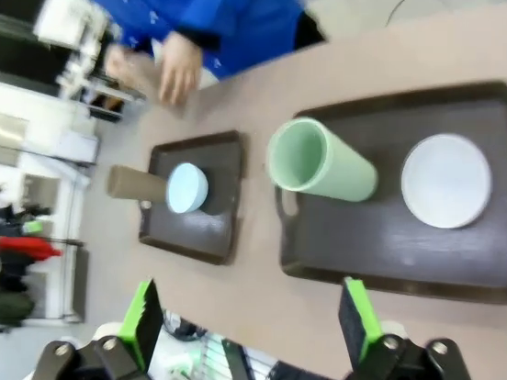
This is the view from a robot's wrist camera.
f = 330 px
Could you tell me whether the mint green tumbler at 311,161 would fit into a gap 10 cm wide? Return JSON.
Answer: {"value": true}
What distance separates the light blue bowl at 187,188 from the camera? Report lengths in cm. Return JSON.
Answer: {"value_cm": 72.5}
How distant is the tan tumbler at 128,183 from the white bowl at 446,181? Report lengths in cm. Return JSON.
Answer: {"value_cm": 66.7}
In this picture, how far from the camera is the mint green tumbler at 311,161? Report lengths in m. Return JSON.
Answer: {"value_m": 0.453}
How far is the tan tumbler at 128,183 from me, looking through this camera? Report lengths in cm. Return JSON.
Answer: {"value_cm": 76.7}
